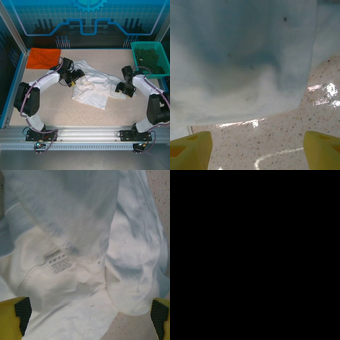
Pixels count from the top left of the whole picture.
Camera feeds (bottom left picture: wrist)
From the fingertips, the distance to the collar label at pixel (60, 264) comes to 8 cm.
